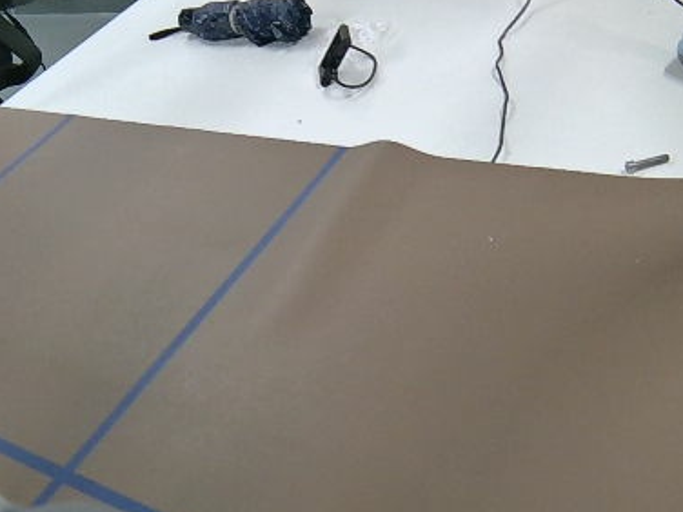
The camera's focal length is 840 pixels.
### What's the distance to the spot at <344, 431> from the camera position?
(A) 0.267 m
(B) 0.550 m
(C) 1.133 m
B

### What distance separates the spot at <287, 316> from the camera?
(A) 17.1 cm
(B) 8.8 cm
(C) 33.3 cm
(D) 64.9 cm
D

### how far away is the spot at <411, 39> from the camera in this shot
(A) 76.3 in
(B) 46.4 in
B

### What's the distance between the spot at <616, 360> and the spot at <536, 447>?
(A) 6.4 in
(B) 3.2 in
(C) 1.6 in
B

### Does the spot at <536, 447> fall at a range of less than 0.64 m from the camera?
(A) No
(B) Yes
B

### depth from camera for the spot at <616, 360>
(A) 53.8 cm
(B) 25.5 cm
A

